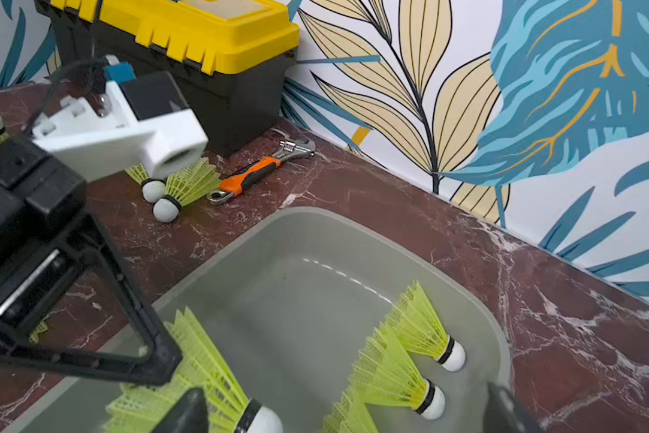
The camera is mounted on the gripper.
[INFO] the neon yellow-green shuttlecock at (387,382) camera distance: 320 mm
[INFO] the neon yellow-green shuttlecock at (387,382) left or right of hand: right
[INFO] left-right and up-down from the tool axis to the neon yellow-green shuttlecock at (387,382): right: 33 mm / down: 191 mm
